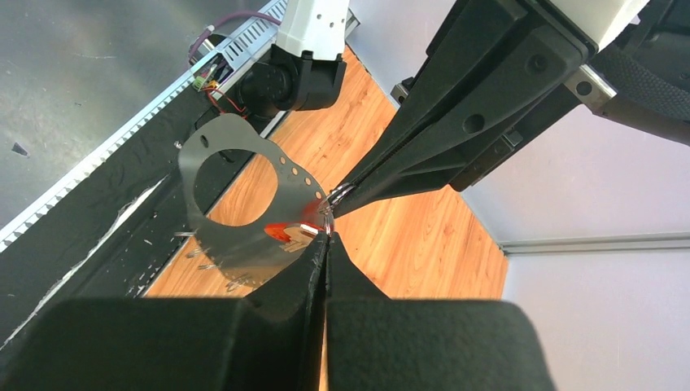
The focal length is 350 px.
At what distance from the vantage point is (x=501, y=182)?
32.34 inches

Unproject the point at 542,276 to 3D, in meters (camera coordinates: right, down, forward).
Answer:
(0.506, 0.209, 0.876)

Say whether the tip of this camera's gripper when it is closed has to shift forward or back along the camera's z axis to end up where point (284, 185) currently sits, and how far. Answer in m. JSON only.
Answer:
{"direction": "forward", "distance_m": 0.025}

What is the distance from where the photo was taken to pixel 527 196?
2.695 feet

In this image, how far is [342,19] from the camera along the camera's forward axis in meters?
0.375

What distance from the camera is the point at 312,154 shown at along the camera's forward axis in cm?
55.7

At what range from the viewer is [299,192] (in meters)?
0.173

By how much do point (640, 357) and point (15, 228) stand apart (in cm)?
96.1

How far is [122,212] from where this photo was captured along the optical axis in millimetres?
367

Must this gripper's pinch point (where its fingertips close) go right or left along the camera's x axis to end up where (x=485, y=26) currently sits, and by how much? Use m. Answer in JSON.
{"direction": "right", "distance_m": 0.065}

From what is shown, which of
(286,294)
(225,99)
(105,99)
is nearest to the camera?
(286,294)

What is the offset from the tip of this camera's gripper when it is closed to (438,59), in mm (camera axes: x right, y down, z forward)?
(49, -80, 7)

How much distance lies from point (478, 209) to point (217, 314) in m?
0.960

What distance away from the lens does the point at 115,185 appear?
0.367 m

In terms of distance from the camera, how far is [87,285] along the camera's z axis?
0.341 meters

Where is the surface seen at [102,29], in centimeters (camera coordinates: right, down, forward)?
(-26.4, -18.1, 38.3)

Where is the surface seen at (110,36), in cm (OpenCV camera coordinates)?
(-25.9, -17.6, 38.7)

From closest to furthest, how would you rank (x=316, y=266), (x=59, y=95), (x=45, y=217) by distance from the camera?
(x=316, y=266)
(x=45, y=217)
(x=59, y=95)

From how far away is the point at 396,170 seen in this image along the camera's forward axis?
0.169 metres

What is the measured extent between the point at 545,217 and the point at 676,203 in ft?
0.773

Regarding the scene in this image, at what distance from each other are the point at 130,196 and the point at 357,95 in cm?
41.7

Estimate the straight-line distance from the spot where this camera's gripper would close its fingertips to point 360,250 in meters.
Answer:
0.448

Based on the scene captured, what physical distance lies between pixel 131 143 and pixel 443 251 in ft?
1.994

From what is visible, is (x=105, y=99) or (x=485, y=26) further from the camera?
(x=105, y=99)

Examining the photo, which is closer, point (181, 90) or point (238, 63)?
point (181, 90)

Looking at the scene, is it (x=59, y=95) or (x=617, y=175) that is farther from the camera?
(x=617, y=175)

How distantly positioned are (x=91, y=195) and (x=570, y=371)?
34.64 inches
